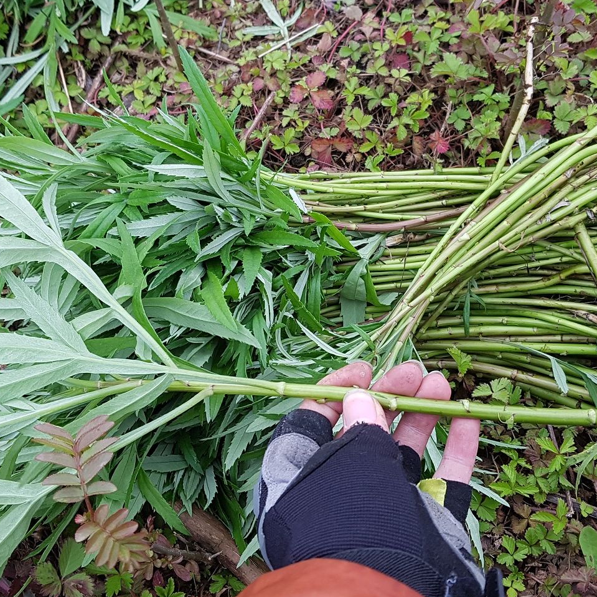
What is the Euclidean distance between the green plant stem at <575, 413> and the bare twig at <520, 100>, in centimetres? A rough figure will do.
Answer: 25
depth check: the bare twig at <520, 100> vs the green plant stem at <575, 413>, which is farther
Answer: bare twig
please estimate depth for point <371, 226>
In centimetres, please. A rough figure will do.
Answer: 51
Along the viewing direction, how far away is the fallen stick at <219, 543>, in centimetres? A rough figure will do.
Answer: 47
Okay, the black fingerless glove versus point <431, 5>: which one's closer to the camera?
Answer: black fingerless glove
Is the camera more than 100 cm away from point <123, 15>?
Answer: no
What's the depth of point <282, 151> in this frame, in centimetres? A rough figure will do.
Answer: 61
